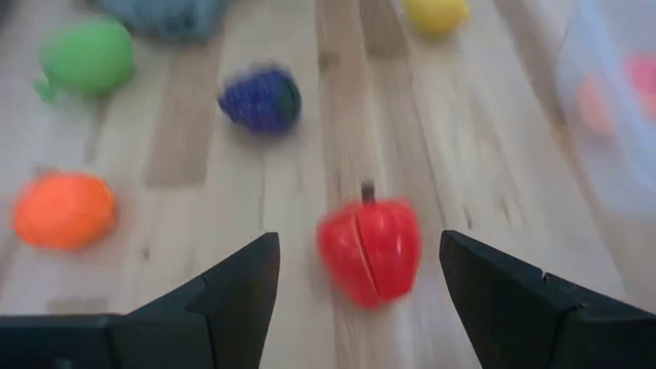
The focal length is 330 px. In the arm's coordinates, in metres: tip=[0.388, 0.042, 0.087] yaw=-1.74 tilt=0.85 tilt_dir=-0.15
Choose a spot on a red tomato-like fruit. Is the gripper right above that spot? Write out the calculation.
Red tomato-like fruit: at (369, 249)
Going straight down, the gripper lands at: (352, 287)
Error right in the image: about 0.009 m
Error up in the image: about 0.015 m
Image right, in the arm's axes = (cos(yaw), sin(yaw)) = (cos(-1.74), sin(-1.74)) = (-0.168, -0.986)
Image up, in the arm's axes = (-sin(yaw), cos(yaw)) = (0.986, -0.168)
Move = error right * image right + error up * image up = 0.009 * (-0.168, -0.986) + 0.015 * (0.986, -0.168) = (0.013, -0.011) m
Goal = tip + move = (0.388, 0.042) + (0.013, -0.011) = (0.401, 0.031) m
Length of the move = sqrt(0.013^2 + (-0.011)^2) = 0.017 m
Lined up (within 0.02 m)? 0.017 < 0.02, so yes
